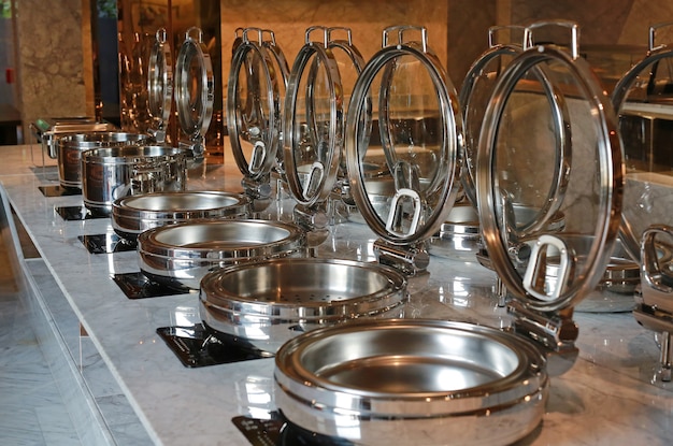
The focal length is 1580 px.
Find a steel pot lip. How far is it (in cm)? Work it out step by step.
Pixel: (407, 401)
Endpoints: (276, 369), (547, 375)
Span in pixels = √((547 - 276)² + (375 - 369)²) = 271 px
True span ≈ 38.4 cm
Depth = focal length · true span / span in pixels = 1580 · 38.4 / 271 = 223.9 cm
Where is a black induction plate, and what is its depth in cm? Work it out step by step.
Pixel: (208, 346)
Endpoints: (157, 332), (272, 357)
Span in pixels = √((272 - 157)² + (357 - 332)²) = 118 px
True span ≈ 20.1 cm
Depth = focal length · true span / span in pixels = 1580 · 20.1 / 118 = 269.1 cm
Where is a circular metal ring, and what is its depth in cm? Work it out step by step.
Pixel: (603, 181)
Endpoints: (552, 45), (552, 310)
Span in pixels = 310 - 45 = 265 px
True span ≈ 39.5 cm
Depth = focal length · true span / span in pixels = 1580 · 39.5 / 265 = 235.5 cm
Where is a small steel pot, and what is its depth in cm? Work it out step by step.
Pixel: (298, 297)
Endpoints: (201, 305), (405, 286)
Span in pixels = √((405 - 201)² + (305 - 286)²) = 205 px
True span ≈ 36.0 cm
Depth = focal length · true span / span in pixels = 1580 · 36.0 / 205 = 277.5 cm
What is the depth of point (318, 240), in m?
3.47
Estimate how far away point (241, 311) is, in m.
2.63
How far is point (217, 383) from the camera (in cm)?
252.3
